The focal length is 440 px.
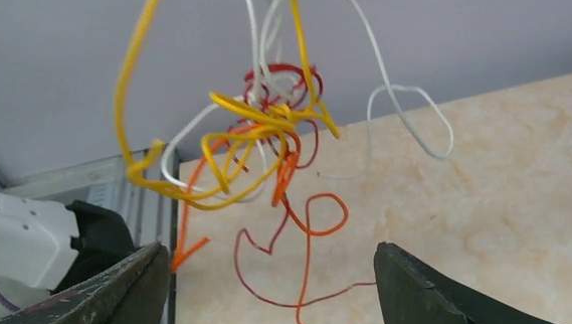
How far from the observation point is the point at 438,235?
1.619ft

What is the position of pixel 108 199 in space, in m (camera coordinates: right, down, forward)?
(-0.262, 0.056, 0.635)

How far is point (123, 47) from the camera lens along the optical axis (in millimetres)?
603

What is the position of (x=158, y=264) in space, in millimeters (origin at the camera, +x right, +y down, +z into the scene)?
(-40, 32, 134)

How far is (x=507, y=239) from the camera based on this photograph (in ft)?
1.559

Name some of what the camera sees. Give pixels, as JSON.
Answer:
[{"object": "cables", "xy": [261, 126]}]

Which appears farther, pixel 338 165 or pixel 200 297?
pixel 338 165

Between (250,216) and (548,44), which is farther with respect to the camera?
(548,44)

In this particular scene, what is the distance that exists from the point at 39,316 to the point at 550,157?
2.011 ft

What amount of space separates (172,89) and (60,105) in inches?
6.45

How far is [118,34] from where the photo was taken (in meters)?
0.591

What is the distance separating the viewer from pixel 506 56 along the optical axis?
699mm

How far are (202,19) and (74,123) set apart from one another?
255 mm

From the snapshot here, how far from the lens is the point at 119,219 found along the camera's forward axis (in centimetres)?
42.4

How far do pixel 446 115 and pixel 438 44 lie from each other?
0.355ft

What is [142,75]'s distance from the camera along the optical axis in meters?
0.634

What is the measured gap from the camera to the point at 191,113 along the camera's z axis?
0.683 m
